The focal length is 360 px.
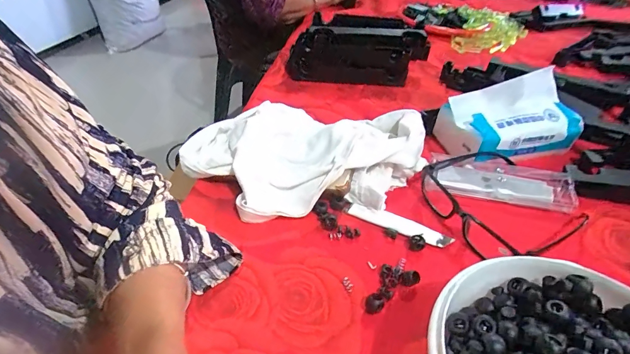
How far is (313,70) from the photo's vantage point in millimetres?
656

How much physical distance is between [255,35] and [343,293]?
2.719 ft

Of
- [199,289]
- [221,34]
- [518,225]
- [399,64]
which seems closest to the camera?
[199,289]

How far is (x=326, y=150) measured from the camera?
0.40 m

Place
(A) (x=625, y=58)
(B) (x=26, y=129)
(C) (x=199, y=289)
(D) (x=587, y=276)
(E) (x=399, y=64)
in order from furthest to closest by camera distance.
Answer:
(A) (x=625, y=58) > (E) (x=399, y=64) > (C) (x=199, y=289) > (D) (x=587, y=276) > (B) (x=26, y=129)

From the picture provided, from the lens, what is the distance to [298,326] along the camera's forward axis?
287mm

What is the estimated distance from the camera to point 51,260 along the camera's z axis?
0.23 meters

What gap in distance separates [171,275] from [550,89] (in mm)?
488

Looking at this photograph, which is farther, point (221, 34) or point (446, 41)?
point (221, 34)

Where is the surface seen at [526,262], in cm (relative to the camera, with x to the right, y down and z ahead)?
(15.0, 6.1, 25.5)

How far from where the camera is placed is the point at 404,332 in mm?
289

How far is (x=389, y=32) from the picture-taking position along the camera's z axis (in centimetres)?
63.2

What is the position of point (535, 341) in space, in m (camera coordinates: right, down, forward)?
(0.135, 0.101, 0.221)

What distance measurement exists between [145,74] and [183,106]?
236mm

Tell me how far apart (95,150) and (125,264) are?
8.2 centimetres

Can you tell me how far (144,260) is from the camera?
0.834 ft

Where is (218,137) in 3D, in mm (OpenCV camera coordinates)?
(-122, -51, 454)

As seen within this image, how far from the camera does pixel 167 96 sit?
1580 mm

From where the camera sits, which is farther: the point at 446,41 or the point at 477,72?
the point at 446,41

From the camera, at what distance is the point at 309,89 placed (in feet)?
2.01

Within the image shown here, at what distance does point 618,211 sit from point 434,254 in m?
0.23

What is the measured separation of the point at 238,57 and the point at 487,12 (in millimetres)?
682

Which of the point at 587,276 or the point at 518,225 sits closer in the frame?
the point at 587,276
